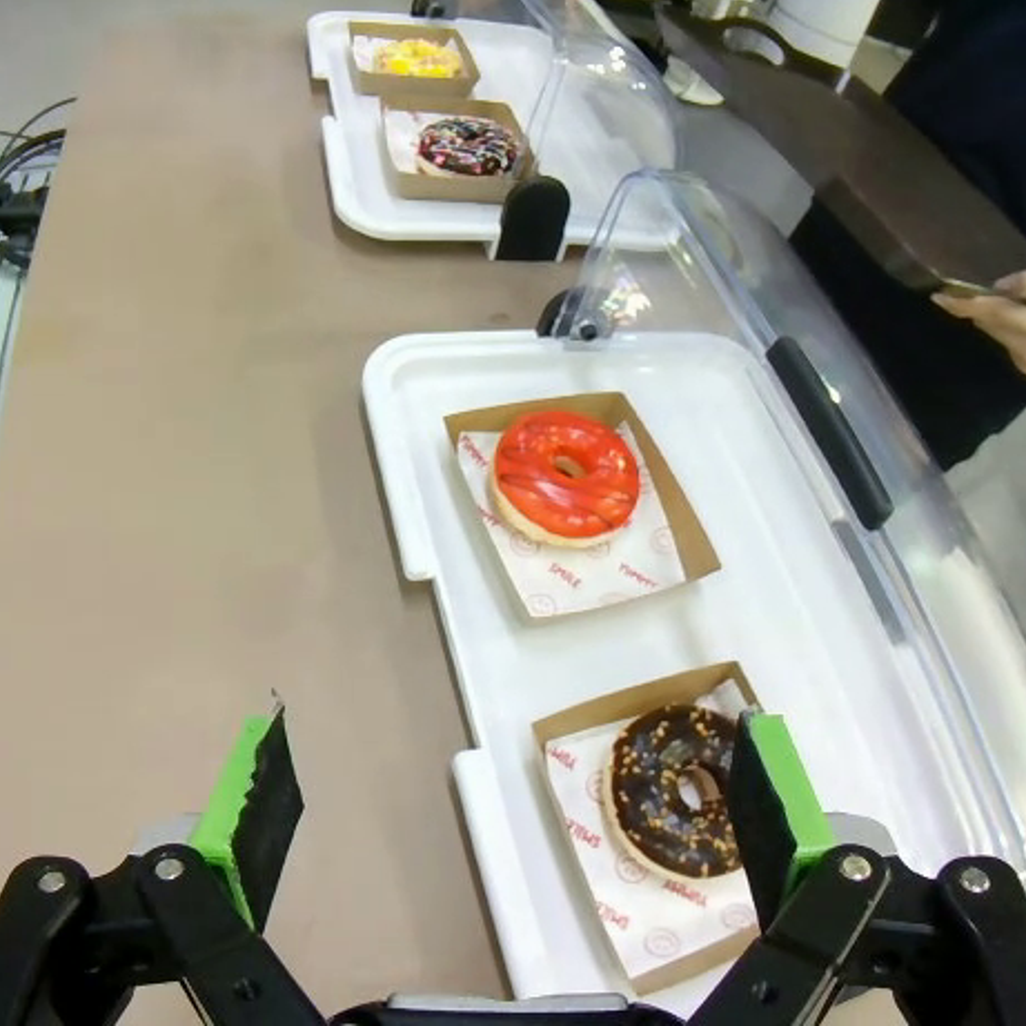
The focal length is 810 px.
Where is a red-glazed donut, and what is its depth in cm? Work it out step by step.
Location: (566, 481)
Endpoints: (492, 479), (639, 479)
Span in pixels = 639 - 492 = 147 px
Actual span ≈ 9.0 cm
Distance = focal length * actual span / span in pixels = 810 * 9.0 / 147 = 49.6 cm
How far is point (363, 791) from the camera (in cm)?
37.9
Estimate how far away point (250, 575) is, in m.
0.433
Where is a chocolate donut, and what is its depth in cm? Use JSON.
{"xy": [675, 746], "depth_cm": 39.1}
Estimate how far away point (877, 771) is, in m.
0.437
